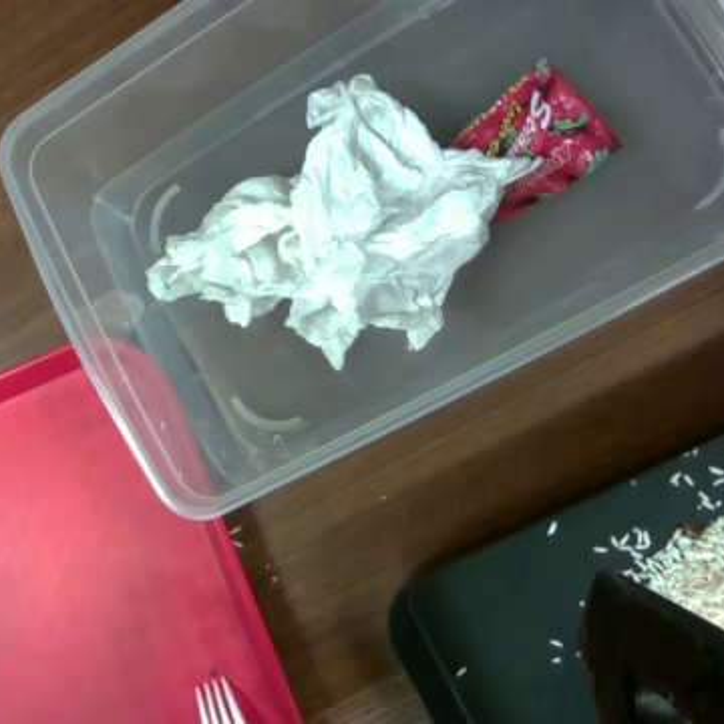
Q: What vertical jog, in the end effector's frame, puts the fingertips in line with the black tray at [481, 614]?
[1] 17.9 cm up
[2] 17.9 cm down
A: [2] 17.9 cm down
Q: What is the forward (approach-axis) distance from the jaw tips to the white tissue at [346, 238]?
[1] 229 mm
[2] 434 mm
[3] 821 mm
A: [1] 229 mm
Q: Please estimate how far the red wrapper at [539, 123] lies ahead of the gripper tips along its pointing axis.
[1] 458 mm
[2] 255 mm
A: [2] 255 mm
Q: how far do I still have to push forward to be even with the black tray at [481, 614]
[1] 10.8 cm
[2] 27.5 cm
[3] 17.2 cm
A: [3] 17.2 cm
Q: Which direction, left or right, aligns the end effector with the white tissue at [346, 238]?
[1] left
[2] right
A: [2] right
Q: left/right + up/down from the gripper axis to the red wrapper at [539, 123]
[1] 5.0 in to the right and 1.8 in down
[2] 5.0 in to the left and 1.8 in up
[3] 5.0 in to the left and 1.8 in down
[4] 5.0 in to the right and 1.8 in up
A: [4] 5.0 in to the right and 1.8 in up
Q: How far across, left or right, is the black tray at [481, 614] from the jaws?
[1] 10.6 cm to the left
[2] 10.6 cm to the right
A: [2] 10.6 cm to the right
